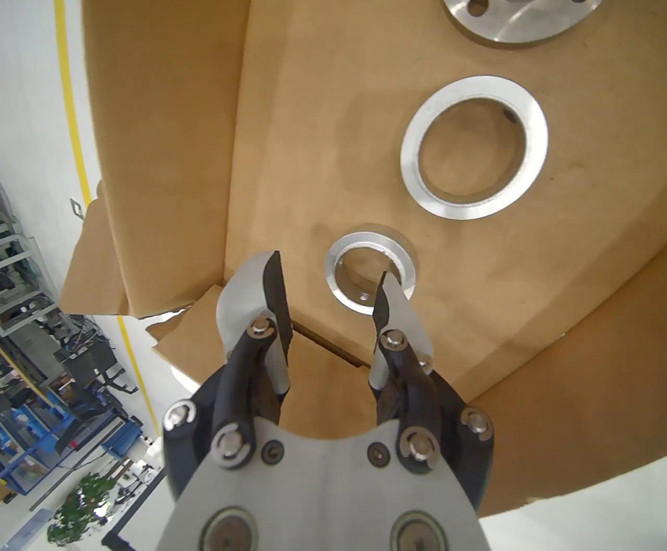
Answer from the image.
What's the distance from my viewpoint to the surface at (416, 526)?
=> 4.7 centimetres
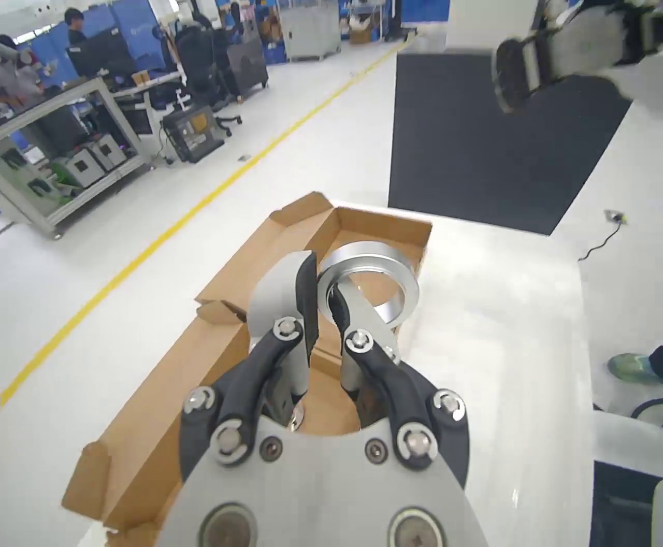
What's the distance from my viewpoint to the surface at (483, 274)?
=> 47.4 centimetres
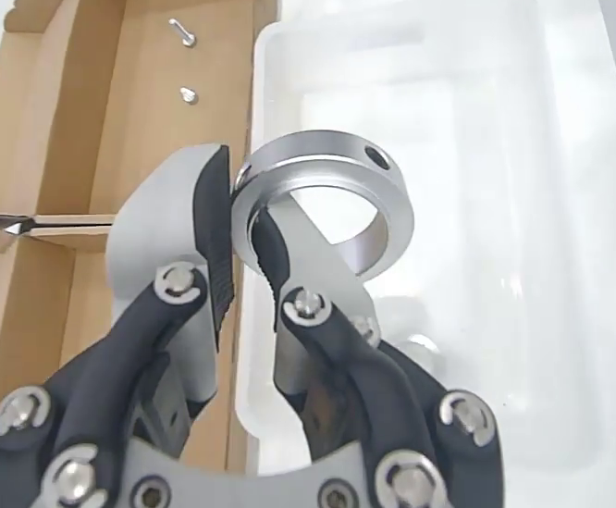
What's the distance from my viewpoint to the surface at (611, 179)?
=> 35.0 centimetres
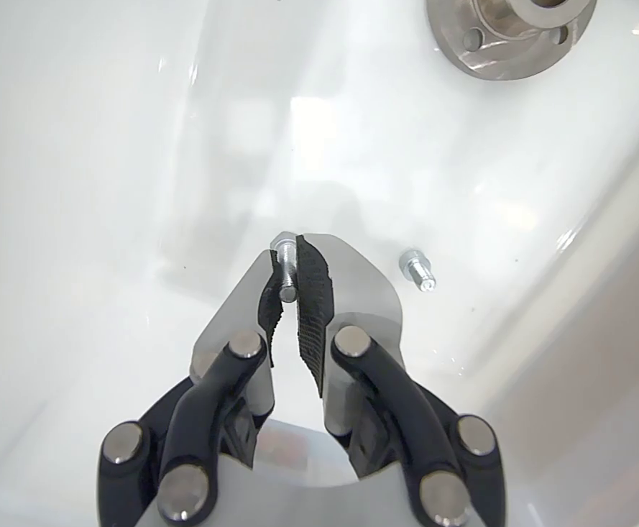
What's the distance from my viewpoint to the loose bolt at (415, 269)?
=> 15.1 centimetres
